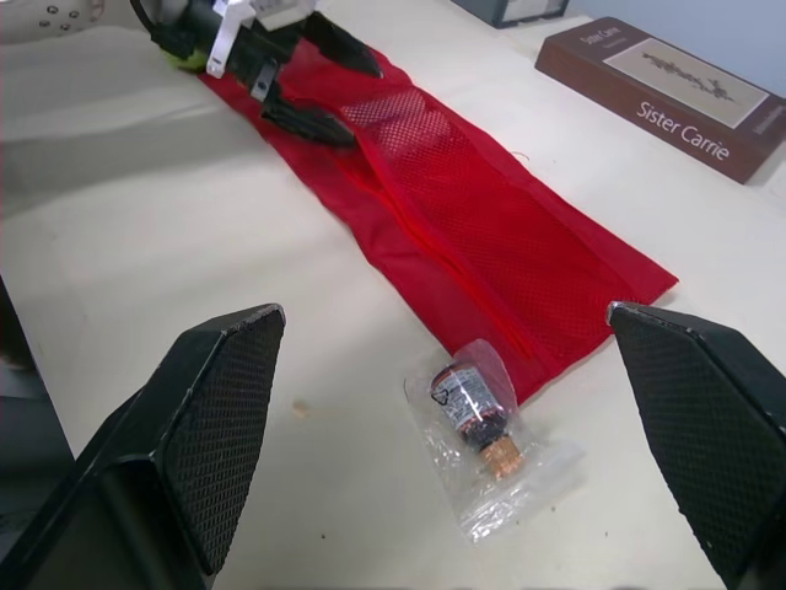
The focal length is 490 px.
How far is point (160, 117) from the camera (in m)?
0.404
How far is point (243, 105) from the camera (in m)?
0.427
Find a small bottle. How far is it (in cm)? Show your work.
Pixel: (473, 411)
Edge pixels: (444, 369), (517, 469)
Size in the image = √((517 − 444)² + (469 − 369)²) = 124 px
Actual size ≈ 6.4 cm
Distance = focal length × actual size ÷ size in the image = 490 × 6.4 ÷ 124 = 25.3 cm
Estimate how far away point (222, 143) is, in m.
0.395
